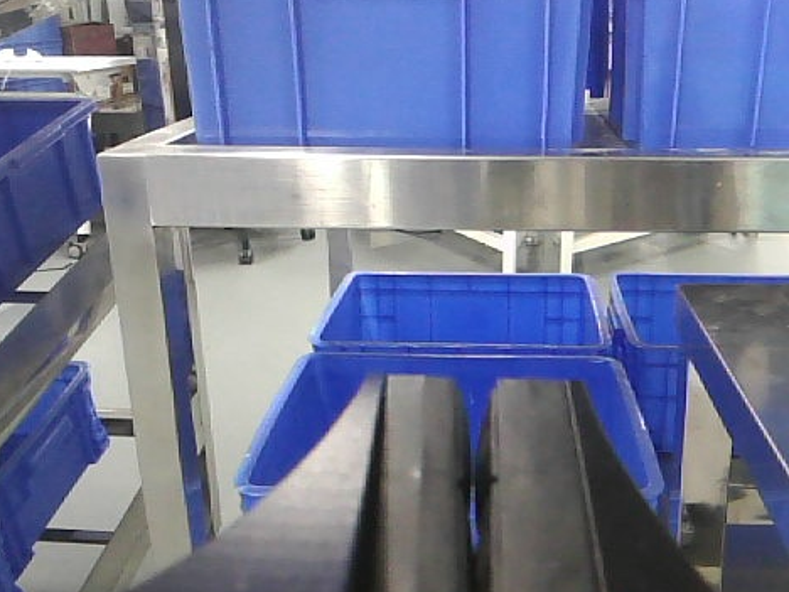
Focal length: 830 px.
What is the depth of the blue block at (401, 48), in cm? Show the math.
True span ≈ 32.5 cm
Opposite edges: (186, 48), (585, 48)
Span in pixels = 585 − 186 = 399 px
Distance from the camera = focal length × true span ÷ span in pixels = 830 × 32.5 ÷ 399 = 67.6 cm
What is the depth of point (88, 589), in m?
1.196
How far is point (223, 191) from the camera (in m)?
0.643
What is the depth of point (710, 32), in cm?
66.8
